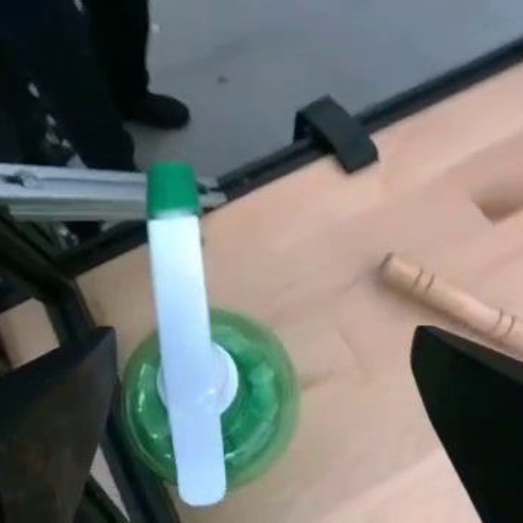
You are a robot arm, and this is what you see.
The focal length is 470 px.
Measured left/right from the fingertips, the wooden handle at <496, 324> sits 14.9 cm right.
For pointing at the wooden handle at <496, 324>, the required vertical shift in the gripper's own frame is down.
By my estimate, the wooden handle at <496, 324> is 26.6 cm from the camera.
